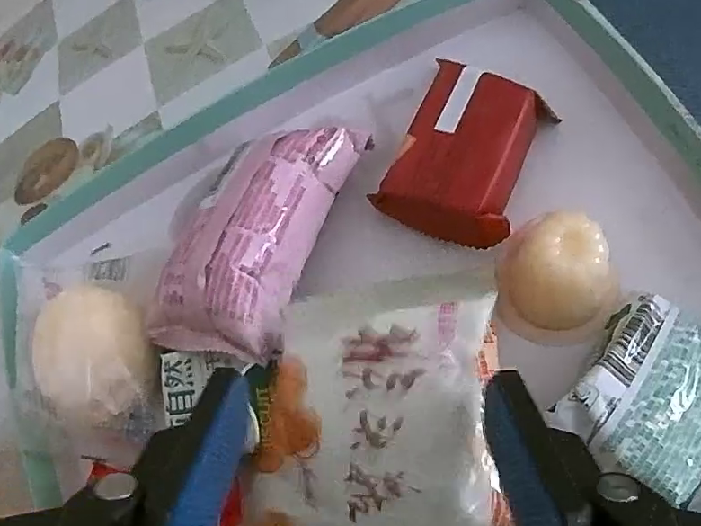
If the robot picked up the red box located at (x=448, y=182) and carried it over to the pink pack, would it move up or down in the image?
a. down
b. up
a
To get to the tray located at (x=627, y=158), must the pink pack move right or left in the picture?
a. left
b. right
b
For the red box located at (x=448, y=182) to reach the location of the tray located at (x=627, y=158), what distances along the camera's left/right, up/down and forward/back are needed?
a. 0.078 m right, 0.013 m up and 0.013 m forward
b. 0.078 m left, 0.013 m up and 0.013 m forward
a
